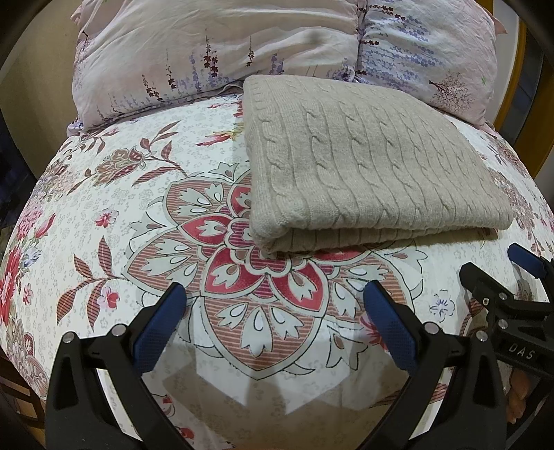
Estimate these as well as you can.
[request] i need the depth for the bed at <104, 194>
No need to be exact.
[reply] around 16 centimetres
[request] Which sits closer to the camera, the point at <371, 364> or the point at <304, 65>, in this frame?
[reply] the point at <371, 364>
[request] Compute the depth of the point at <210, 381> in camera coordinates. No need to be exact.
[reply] around 8 centimetres
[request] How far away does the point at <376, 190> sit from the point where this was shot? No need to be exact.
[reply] around 10 centimetres
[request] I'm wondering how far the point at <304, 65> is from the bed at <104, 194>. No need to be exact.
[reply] around 30 centimetres
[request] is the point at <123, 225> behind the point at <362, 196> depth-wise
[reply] yes
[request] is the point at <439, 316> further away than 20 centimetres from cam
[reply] no
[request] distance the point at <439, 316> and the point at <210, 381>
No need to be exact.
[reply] around 14 centimetres
